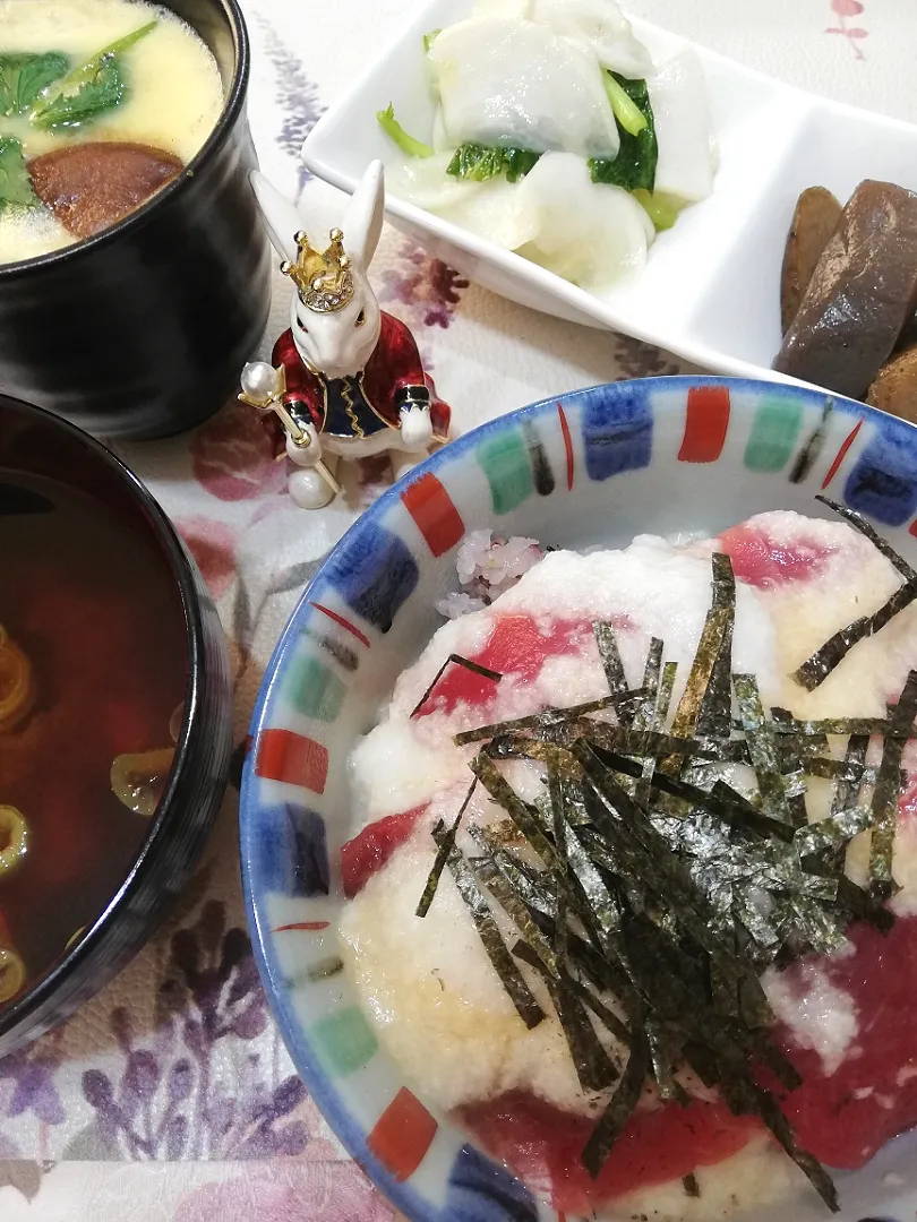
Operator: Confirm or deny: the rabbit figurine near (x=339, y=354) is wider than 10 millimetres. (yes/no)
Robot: Yes.
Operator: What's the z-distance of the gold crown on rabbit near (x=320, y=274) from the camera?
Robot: 223 millimetres.
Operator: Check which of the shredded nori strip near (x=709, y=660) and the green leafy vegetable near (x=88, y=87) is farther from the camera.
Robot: The green leafy vegetable.
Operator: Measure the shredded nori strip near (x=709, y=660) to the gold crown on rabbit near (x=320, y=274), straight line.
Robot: 92 millimetres.
